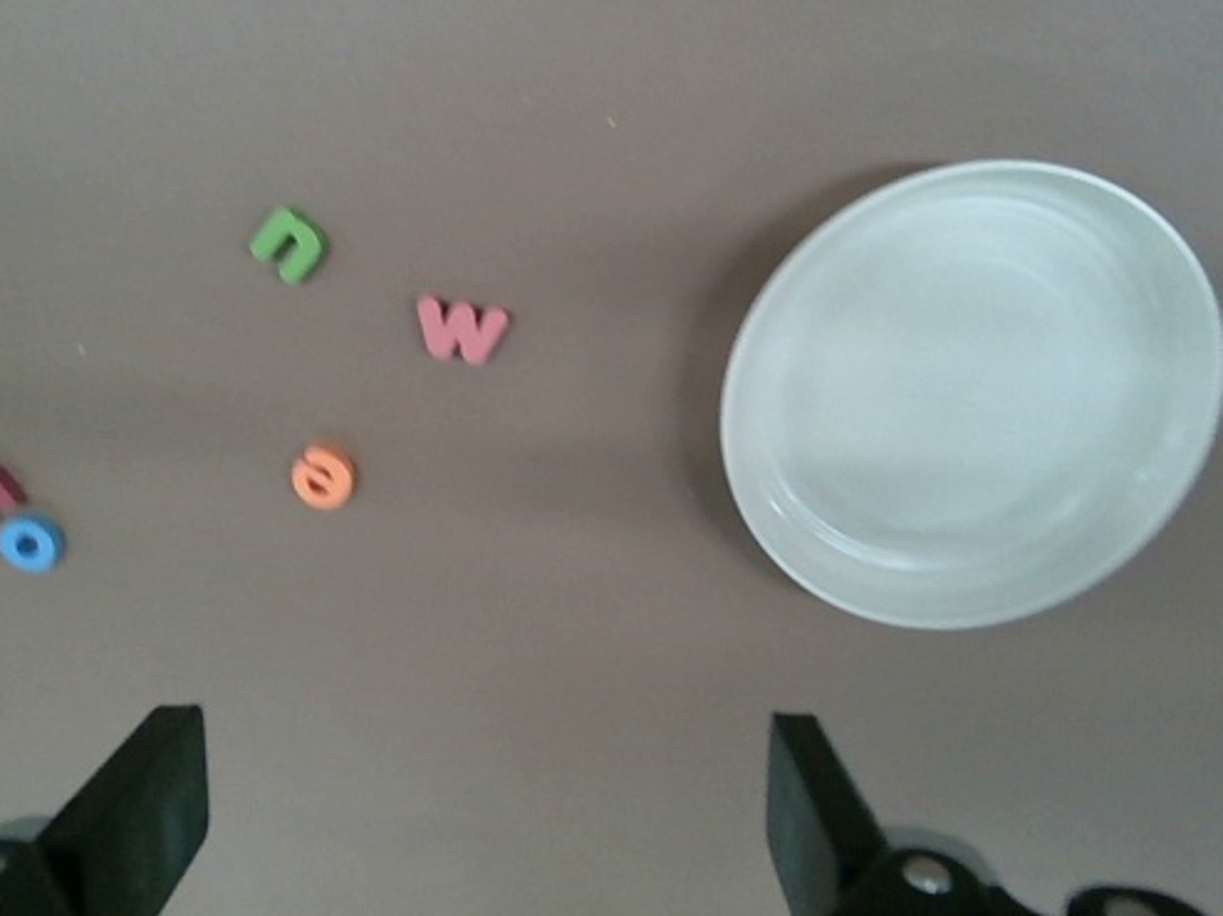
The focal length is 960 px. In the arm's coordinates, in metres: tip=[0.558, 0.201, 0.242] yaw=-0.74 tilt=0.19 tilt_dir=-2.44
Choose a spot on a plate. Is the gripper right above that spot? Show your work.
Plate: at (974, 387)
Where the gripper would land: (539, 349)
Gap right in the picture ≈ 0.181 m
Gap up in the picture ≈ -0.016 m
Picture right, in the arm's axes = (cos(yaw), sin(yaw)) = (cos(-0.74), sin(-0.74)) = (0.738, -0.674)
Picture up, in the arm's axes = (-sin(yaw), cos(yaw)) = (0.674, 0.738)
Move = gap right × picture right + gap up × picture up = 0.181 × (0.738, -0.674) + (-0.016) × (0.674, 0.738) = (0.123, -0.134) m
Goal = tip + move = (0.558, 0.201) + (0.123, -0.134) = (0.681, 0.067) m
Distance to move = √(0.123² + (-0.134)²) = 0.182 m
Lined up (within 0.02 m)? 0.182 ≥ 0.02, so no
